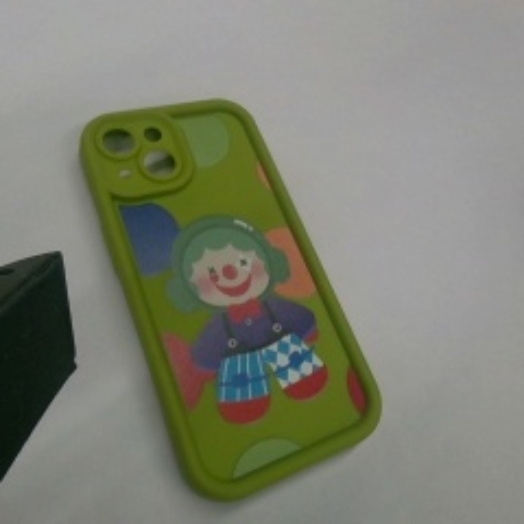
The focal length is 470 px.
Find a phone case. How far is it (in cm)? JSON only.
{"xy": [267, 391], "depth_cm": 16.5}
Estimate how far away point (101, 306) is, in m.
0.172
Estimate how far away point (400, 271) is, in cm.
21.4
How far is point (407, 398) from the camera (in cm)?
18.9
